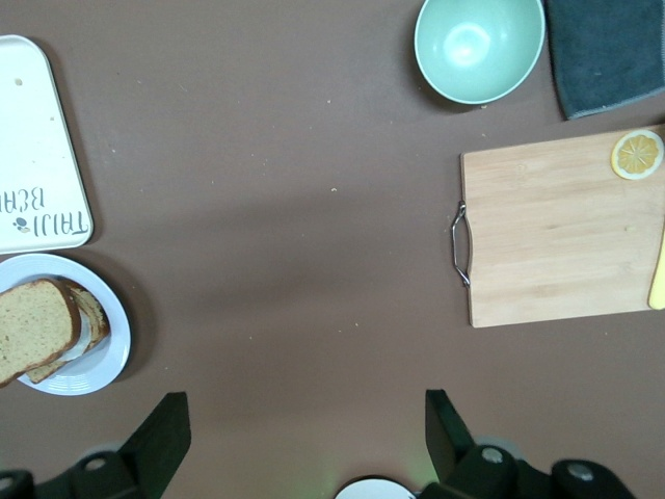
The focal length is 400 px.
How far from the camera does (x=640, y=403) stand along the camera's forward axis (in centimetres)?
58.0

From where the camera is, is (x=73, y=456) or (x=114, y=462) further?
(x=73, y=456)

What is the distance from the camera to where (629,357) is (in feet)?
1.841

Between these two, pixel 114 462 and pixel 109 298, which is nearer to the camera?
pixel 114 462

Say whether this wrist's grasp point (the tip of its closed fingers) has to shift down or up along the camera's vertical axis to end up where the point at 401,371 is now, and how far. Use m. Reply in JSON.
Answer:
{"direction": "down", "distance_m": 0.116}

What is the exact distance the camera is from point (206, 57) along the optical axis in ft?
1.582

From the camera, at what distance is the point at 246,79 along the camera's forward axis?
48.7 cm

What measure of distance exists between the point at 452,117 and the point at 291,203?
8.93 inches

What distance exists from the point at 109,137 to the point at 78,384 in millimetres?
362

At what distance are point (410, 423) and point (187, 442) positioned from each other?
0.531 meters

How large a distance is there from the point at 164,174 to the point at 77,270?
18.0 cm

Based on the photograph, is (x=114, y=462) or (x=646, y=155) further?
(x=646, y=155)

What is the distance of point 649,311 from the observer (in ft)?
1.772

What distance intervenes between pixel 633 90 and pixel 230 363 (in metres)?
0.633

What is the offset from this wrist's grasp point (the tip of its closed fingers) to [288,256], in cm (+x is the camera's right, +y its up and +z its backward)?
(-5.2, 5.3, -38.3)

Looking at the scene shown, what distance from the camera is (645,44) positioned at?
0.455m

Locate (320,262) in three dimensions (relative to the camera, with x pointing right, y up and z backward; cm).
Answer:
(-1.9, -1.5, -54.7)

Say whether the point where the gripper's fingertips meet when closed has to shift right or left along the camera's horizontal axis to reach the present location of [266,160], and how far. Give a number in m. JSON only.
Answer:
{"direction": "left", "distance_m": 0.076}

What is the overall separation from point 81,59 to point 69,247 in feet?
0.818

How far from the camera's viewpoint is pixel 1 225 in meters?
0.554

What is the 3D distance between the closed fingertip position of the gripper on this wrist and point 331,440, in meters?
0.520

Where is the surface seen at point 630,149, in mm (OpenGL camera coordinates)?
(354, 122, -477)

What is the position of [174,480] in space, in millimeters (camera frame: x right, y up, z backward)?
(-269, -384, -666)

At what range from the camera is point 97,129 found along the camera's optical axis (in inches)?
20.19

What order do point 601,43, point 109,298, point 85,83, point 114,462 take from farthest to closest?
point 109,298 → point 85,83 → point 601,43 → point 114,462

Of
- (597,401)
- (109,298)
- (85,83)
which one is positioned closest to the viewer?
(85,83)

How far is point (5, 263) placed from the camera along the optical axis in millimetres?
541
